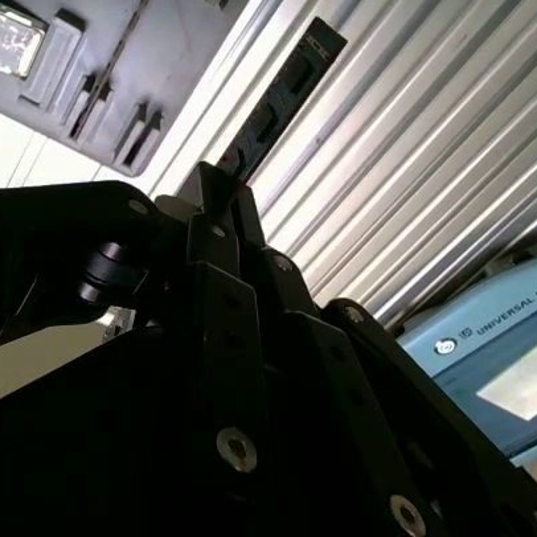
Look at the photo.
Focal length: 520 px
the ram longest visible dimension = 5 cm
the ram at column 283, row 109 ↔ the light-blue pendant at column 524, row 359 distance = 38 cm
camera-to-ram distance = 14 cm
